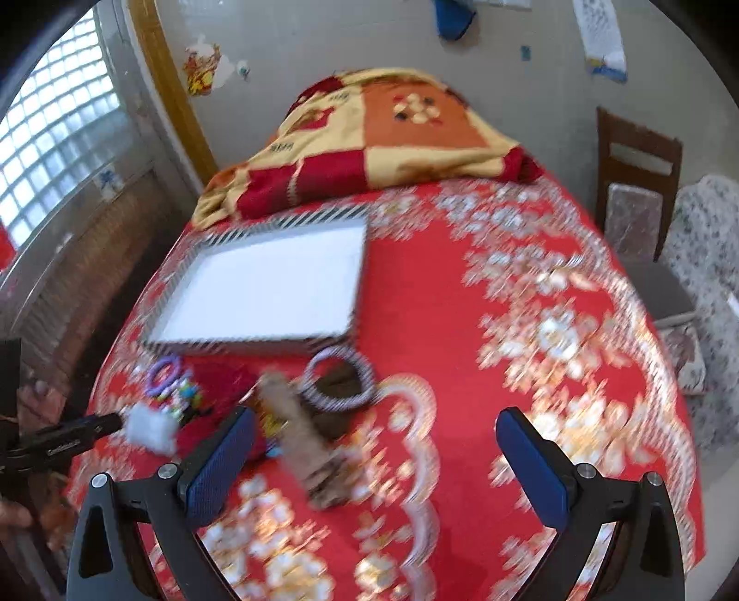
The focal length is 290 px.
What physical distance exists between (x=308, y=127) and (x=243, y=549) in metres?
0.72

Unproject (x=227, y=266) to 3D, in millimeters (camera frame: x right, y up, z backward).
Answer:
(-236, 101, -418)

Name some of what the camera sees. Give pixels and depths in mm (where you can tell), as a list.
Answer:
- wooden chair [639, 180]
- burlap bow [300, 430]: 199 mm

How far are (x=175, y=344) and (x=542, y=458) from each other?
14.40 inches

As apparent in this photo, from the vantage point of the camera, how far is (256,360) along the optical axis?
29.2 centimetres

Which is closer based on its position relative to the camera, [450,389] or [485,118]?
[450,389]

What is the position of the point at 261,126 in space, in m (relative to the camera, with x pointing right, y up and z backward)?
(-0.346, 0.629, -0.678)

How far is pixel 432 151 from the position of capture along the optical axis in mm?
434

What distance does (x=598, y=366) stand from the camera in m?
0.21

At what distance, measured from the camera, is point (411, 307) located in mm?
296

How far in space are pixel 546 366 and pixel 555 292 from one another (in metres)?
0.10

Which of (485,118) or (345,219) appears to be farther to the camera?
(485,118)

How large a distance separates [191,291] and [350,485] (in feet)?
1.29

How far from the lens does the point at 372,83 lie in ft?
1.79

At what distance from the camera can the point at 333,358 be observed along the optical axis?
9.63 inches

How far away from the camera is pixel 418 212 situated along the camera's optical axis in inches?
15.93

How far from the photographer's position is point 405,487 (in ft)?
0.63

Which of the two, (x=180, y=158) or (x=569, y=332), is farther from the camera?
(x=180, y=158)
